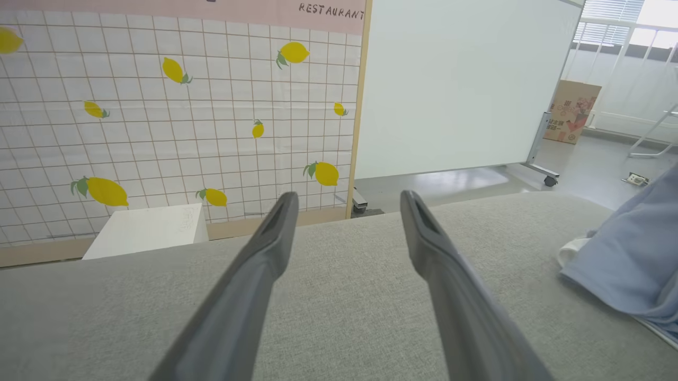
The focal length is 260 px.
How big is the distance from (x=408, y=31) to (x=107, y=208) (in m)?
1.078

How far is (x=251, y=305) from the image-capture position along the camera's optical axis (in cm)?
6.6

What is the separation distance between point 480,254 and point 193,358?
311 millimetres

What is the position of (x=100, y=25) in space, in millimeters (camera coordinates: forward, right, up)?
(504, -490, 324)

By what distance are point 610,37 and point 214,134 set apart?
135.48 inches

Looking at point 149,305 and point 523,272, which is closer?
point 149,305

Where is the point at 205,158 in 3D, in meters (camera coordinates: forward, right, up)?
(0.698, -0.360, 0.064)

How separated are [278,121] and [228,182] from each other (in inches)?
9.06

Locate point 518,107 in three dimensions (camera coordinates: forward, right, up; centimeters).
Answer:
(126.1, 89.4, 36.9)

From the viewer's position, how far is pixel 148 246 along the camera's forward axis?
0.570 metres

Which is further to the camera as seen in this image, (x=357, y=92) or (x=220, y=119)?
(x=357, y=92)

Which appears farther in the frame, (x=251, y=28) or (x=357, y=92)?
(x=357, y=92)

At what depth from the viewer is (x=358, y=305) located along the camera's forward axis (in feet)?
0.712

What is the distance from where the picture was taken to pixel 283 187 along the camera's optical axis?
0.811 m

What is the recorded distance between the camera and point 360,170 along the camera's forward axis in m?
1.091

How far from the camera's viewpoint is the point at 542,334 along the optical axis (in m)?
0.200

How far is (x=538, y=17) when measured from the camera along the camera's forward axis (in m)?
1.071

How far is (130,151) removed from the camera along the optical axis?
0.628m

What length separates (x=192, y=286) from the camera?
22.9 cm

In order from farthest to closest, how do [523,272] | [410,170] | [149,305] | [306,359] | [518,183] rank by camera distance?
[518,183], [410,170], [523,272], [149,305], [306,359]

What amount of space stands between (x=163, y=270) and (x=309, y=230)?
0.518 ft

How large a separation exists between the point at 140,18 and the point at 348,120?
1.789ft

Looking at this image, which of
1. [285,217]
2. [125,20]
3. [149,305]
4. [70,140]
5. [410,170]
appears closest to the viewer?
[285,217]
